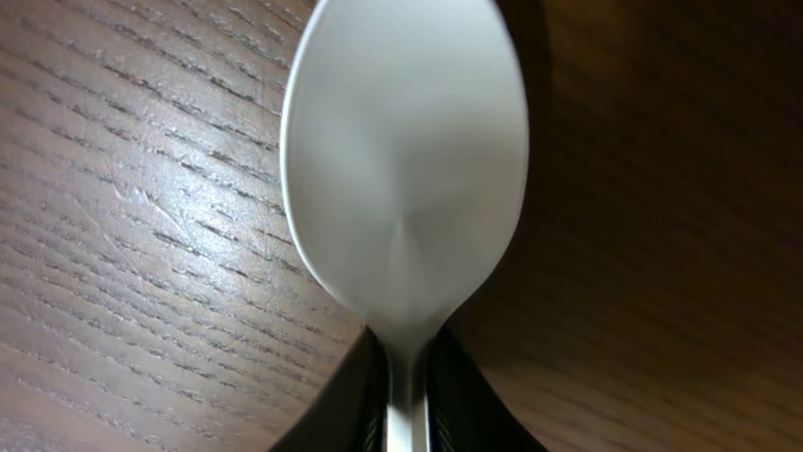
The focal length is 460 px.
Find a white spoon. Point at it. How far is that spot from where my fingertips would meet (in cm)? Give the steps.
Where the fingertips would meet: at (397, 365), depth: about 9.5 cm
White spoon: at (404, 121), depth: about 7.6 cm
Forward = object depth - fingertip depth = 7.6 - 9.5 = -1.9 cm
Right of the fingertips: about 0.1 cm
Down from the fingertips: about -4.8 cm
Distance = sqrt(forward^2 + right^2 + down^2) = sqrt((-1.9)^2 + 0.1^2 + (-4.8)^2) = 5.2 cm
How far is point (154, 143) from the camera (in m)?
0.080
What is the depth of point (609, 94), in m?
0.075
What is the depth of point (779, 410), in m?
0.102
